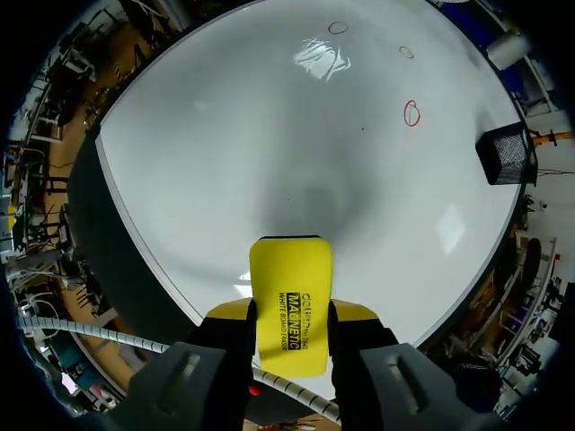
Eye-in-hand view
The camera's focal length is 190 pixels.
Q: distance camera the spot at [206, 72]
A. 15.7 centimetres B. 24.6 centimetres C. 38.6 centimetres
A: A.
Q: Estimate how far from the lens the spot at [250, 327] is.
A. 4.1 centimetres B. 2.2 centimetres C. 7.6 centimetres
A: C.
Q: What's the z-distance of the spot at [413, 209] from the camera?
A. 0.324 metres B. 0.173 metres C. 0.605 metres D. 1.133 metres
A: B.
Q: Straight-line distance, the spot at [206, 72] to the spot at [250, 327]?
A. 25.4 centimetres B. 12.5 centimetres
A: A.
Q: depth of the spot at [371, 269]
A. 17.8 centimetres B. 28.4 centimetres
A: A.
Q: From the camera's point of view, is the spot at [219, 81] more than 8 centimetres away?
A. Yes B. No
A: A.
